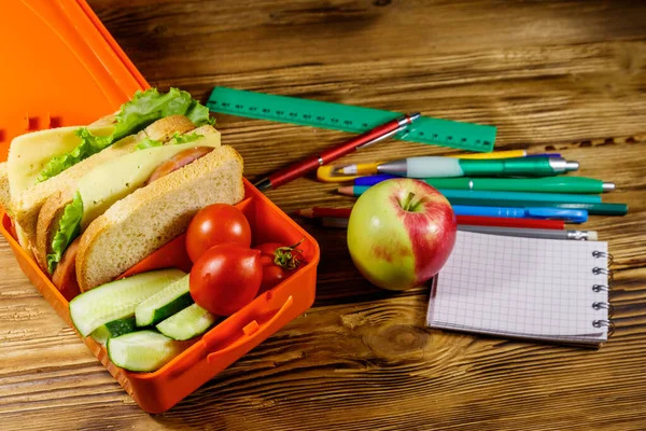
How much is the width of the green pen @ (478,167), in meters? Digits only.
0.010

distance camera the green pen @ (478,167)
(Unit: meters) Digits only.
0.823

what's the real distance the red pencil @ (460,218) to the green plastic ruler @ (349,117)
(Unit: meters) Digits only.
0.129

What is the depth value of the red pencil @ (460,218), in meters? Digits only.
0.797

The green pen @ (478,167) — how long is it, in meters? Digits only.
0.138

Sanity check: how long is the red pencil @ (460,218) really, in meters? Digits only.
0.178

